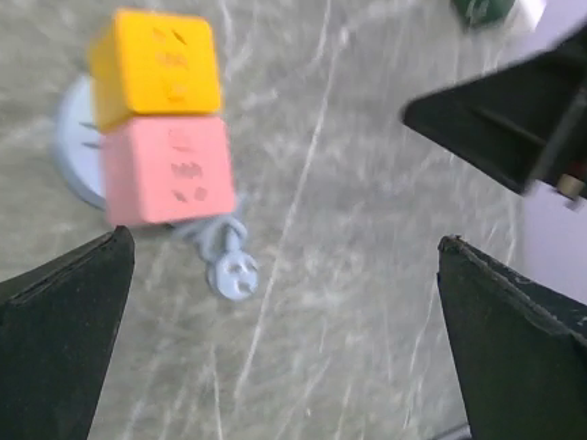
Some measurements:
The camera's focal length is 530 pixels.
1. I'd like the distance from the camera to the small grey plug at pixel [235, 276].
~43.7cm
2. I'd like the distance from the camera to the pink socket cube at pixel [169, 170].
~30.1cm
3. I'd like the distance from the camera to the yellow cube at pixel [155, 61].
~29.8cm
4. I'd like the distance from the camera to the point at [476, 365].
~11.7cm
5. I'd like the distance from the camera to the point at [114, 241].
~14.0cm
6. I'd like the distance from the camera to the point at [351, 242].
~52.7cm
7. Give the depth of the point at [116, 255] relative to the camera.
~13.8cm
